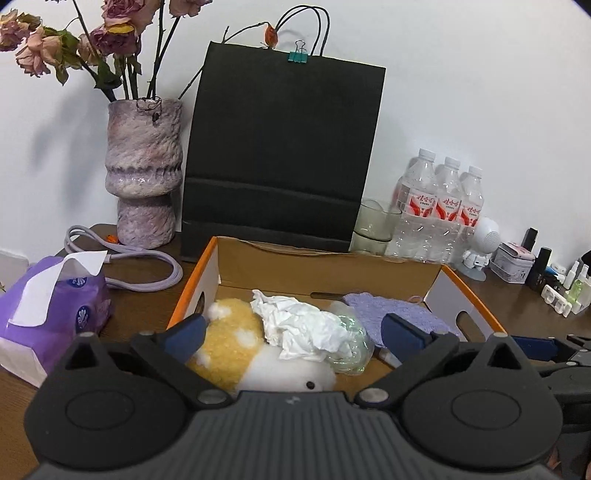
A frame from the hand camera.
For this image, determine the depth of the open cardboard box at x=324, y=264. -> 359 millimeters
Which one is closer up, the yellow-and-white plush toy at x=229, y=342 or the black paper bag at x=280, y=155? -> the yellow-and-white plush toy
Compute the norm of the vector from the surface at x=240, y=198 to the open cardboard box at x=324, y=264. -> 151 millimeters
